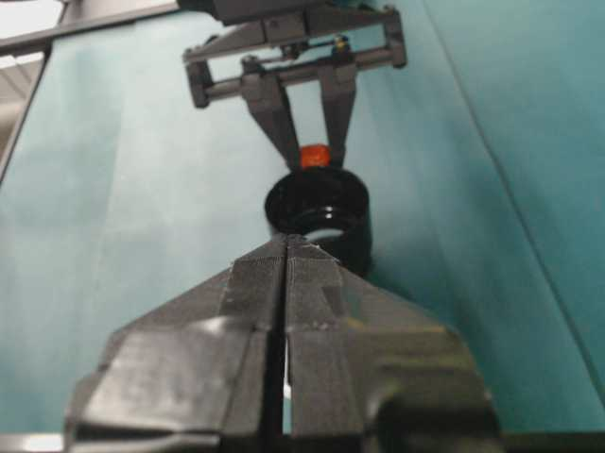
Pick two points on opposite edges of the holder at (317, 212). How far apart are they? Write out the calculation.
Real size ≈ 7.4 cm
Opposite edges: (275, 184), (370, 231)
Size in pixels = √((370 - 275)² + (231 - 184)²) = 106 px
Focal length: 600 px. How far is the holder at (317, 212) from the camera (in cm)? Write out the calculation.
Distance = focal length × real size / size in pixels = 600 × 7.4 / 106 = 41.9 cm
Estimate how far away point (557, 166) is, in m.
0.476
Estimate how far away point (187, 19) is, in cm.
74.9
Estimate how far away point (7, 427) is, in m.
0.397
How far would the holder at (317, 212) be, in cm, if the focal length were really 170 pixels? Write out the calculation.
Distance = focal length × real size / size in pixels = 170 × 7.4 / 106 = 11.9 cm
